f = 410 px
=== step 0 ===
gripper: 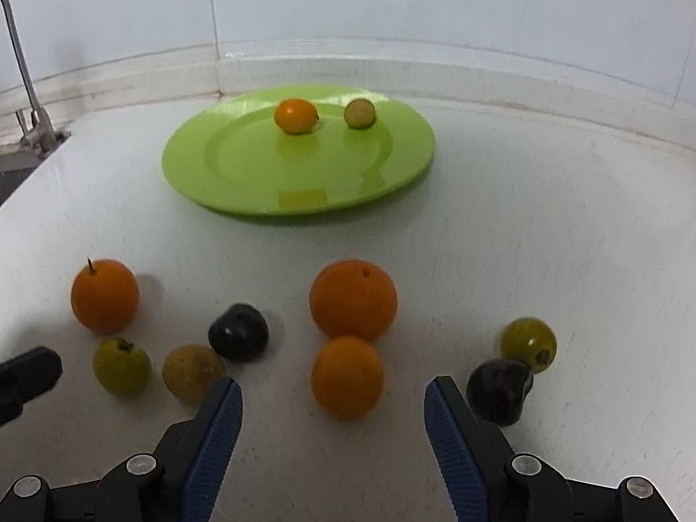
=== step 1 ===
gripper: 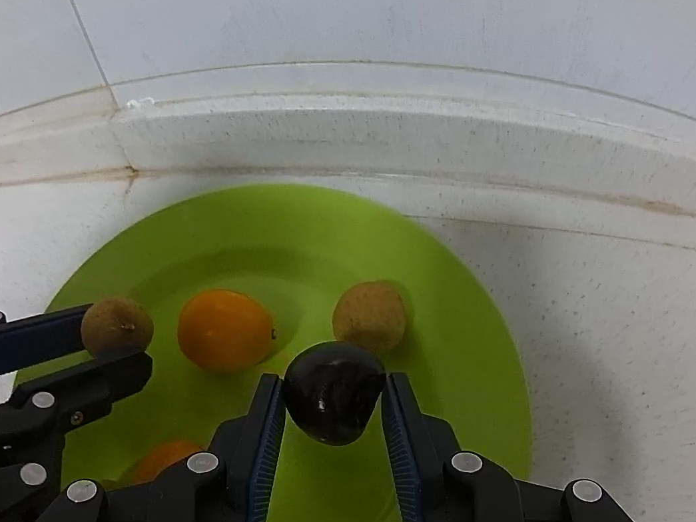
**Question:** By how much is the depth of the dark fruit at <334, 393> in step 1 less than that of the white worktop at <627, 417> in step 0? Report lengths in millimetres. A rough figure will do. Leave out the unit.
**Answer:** 53

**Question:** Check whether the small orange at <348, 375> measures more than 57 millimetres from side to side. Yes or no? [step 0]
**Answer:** No

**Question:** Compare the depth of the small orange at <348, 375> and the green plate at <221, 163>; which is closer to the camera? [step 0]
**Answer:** small orange

